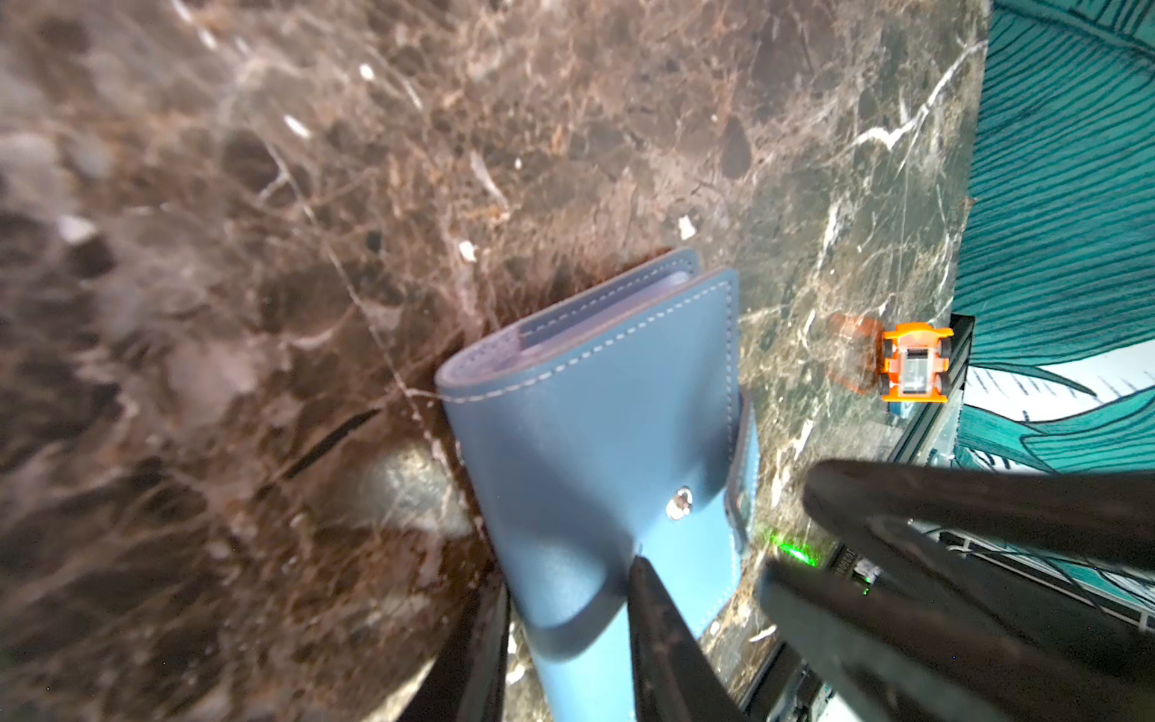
Input: Give me a length estimate for the small orange toy car. Roughly is fine.
Output: around 4 cm
Input: Roughly how far is the wallet at x=599, y=410 from the metal snap at x=680, y=505 in the actual scene? Roughly is fine.
Output: Best guess: 4 cm.
Input: Checking: how far is the small orange toy car from my camera right now? Roughly is fine.
Output: That's 23 cm.
Input: closer to camera: the metal snap or the wallet?
Output: It looks like the wallet is nearer.
